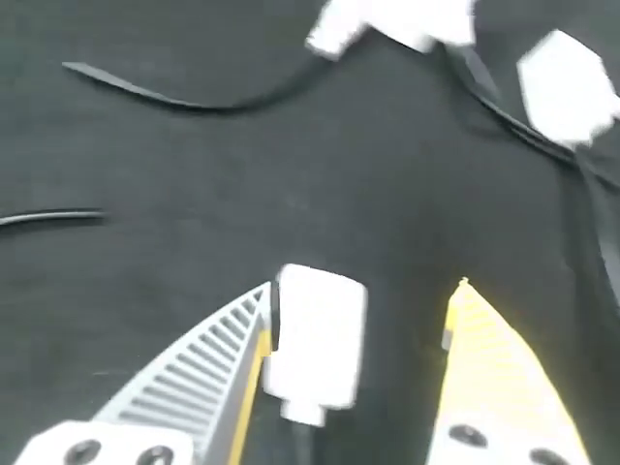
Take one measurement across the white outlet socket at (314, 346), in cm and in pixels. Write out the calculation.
Physical size ≈ 5.8 cm
Endpoints: (303, 423), (326, 271)
Size in pixels = sqrt((326 - 303)^2 + (423 - 271)^2) = 154 px
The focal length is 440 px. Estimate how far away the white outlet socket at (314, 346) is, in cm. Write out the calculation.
Depth = focal length * physical size / size in pixels = 440 * 5.8 / 154 = 16.6 cm
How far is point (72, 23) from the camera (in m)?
0.21
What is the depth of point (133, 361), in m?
0.17
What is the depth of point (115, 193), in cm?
18.8
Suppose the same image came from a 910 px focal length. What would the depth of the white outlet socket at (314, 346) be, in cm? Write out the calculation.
Depth = focal length * physical size / size in pixels = 910 * 5.8 / 154 = 34.3 cm
